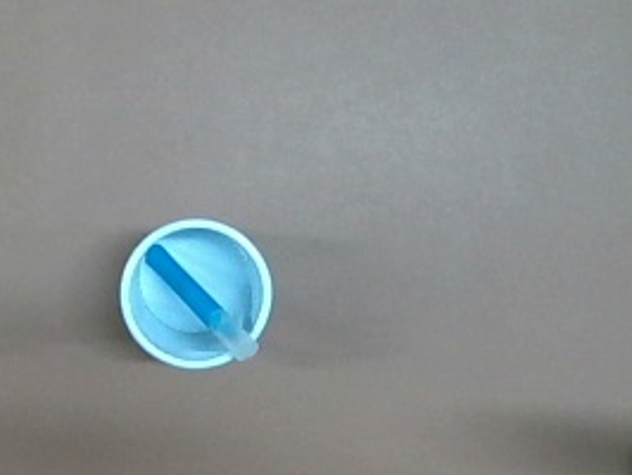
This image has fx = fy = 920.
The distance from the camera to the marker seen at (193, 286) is 23.2 in.
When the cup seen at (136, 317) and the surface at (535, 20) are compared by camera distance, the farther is the surface at (535, 20).
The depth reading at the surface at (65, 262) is 24.6 in.
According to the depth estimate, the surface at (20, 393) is 24.6 in from the camera.
